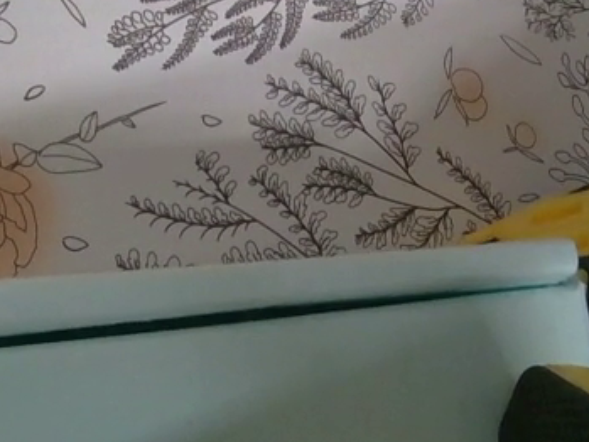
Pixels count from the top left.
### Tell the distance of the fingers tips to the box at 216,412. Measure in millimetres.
13

